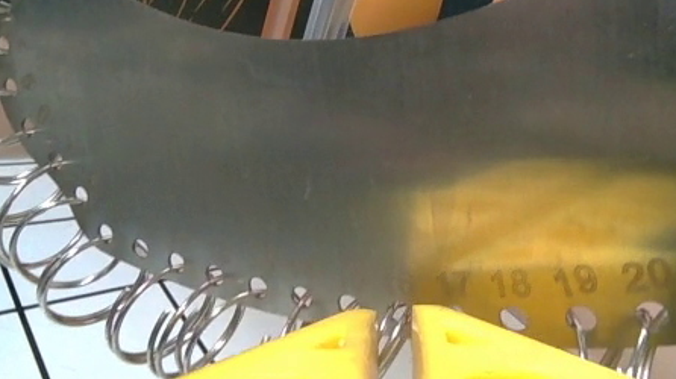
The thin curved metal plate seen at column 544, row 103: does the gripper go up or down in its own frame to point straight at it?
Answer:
up
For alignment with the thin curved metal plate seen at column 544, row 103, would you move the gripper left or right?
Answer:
right
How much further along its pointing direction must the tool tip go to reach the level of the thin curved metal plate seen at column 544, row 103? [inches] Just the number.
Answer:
0.7
